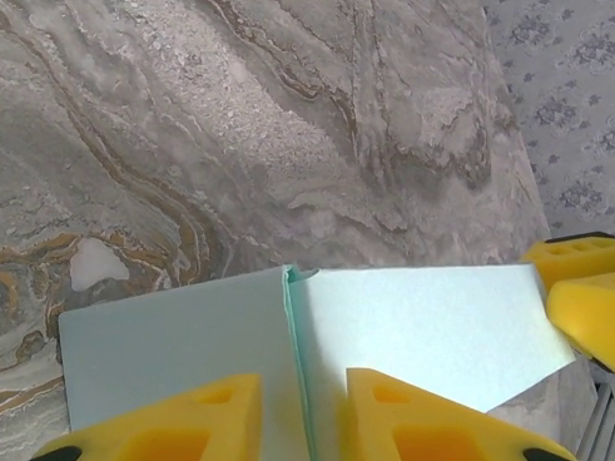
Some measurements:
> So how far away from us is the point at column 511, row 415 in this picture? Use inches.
about 16.1 inches
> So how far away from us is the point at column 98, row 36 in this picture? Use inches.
about 7.5 inches
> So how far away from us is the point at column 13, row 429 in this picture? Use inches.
about 5.6 inches
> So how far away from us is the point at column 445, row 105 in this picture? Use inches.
about 17.7 inches
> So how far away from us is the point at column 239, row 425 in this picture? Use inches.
about 2.8 inches
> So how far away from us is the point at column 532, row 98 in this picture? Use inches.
about 26.4 inches
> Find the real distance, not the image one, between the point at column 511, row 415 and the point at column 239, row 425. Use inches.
about 15.8 inches
